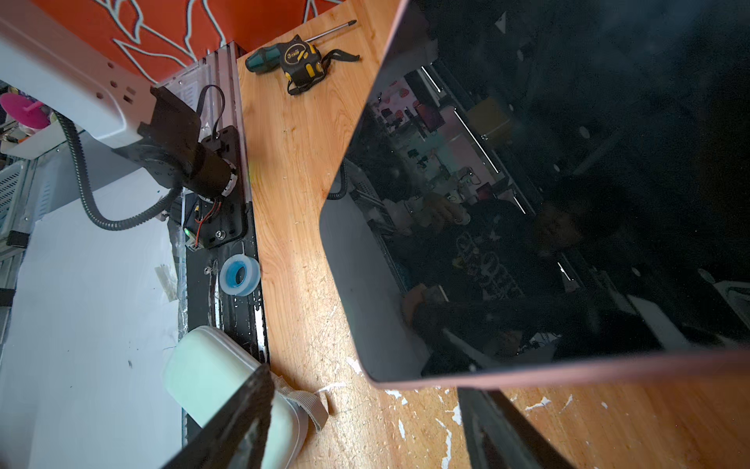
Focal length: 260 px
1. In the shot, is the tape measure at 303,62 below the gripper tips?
No.
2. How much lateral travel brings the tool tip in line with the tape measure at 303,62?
Left by 9.5 centimetres.
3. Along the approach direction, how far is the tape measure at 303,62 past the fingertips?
Around 42.3 centimetres.
